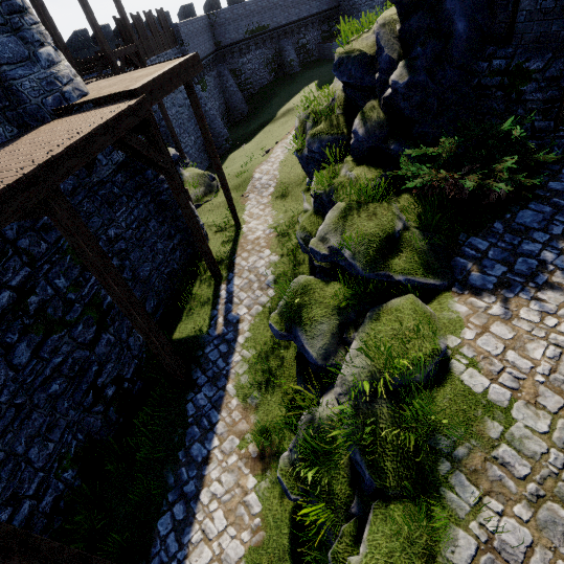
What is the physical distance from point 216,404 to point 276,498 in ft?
8.61

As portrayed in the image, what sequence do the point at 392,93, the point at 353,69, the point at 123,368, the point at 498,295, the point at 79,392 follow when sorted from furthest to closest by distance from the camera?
the point at 353,69 > the point at 123,368 > the point at 392,93 > the point at 79,392 > the point at 498,295

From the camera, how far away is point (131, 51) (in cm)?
1694

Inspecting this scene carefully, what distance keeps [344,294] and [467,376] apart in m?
2.79

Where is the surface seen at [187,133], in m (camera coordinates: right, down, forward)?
(-6.92, -10.88, 24.82)

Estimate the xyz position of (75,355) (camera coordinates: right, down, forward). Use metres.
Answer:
(-4.65, 1.66, 7.52)

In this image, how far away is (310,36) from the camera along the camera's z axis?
3767 centimetres

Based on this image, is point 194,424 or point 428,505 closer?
point 428,505

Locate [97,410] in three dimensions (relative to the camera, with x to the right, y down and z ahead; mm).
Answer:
(-4268, 2988, 7702)

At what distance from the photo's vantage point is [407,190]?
314 inches

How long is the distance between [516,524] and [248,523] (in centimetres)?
429

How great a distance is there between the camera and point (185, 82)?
410 inches

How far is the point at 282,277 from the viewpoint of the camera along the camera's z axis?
10622 mm

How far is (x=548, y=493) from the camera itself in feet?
12.4

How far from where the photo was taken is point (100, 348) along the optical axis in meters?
8.13

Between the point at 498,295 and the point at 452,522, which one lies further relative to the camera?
the point at 498,295

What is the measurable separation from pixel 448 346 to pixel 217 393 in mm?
5494

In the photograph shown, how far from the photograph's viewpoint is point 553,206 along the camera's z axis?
20.9 feet

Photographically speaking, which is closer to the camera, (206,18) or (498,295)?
(498,295)

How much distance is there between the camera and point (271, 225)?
13.1 metres

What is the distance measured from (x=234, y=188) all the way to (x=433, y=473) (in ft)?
55.0

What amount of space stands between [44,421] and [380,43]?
11.5 metres

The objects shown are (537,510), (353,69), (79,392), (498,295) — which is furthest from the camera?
(353,69)
